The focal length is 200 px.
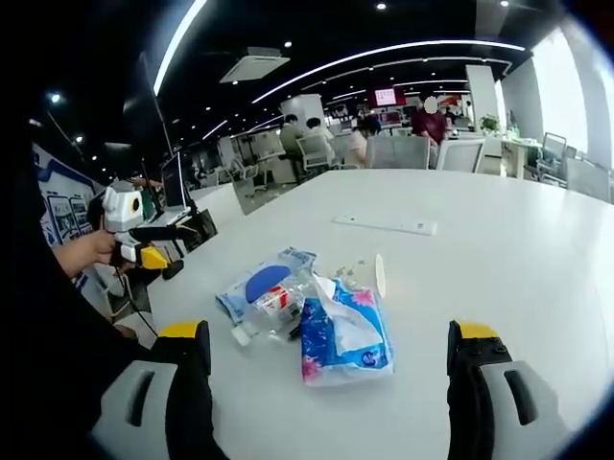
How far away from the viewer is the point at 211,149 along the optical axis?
199.19 inches

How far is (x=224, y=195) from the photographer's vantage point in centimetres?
206.5

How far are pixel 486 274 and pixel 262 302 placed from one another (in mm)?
404

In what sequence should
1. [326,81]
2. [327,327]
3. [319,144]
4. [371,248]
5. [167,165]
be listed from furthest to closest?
[326,81] → [319,144] → [167,165] → [371,248] → [327,327]

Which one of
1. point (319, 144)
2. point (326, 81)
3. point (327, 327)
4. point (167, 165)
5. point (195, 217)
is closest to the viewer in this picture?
point (327, 327)

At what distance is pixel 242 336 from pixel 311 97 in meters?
5.818

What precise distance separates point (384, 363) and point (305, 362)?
93mm

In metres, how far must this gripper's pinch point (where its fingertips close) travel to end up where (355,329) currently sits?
0.087

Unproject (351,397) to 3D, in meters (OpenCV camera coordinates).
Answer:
(0.033, 0.202, 0.190)

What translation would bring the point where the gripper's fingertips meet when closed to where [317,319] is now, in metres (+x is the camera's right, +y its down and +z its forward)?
(-0.022, 0.061, 0.132)

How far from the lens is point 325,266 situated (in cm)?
43.7

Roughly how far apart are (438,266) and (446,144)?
92.8 cm

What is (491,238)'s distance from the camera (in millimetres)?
365

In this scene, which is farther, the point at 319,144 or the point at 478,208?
the point at 319,144

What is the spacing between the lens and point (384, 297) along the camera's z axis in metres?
0.324

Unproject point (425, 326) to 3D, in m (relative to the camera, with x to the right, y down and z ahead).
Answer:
(0.148, 0.137, 0.252)

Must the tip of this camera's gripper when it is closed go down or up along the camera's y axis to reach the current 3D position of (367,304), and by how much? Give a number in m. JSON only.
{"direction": "down", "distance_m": 0.040}

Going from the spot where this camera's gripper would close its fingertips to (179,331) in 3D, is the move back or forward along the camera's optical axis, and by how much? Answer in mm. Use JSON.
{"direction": "back", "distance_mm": 54}

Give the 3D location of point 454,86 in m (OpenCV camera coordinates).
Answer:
(3.492, -3.981, 3.554)

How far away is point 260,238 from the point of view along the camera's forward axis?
636 mm

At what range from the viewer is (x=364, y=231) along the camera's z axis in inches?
20.85

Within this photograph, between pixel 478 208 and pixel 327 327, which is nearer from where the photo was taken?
pixel 327 327

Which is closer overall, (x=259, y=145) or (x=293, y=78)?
(x=293, y=78)

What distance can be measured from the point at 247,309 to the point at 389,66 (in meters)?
6.179

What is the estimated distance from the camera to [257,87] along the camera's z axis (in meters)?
3.959

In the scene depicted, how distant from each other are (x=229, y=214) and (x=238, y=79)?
2.744 meters

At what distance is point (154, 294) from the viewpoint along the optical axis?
0.466 metres
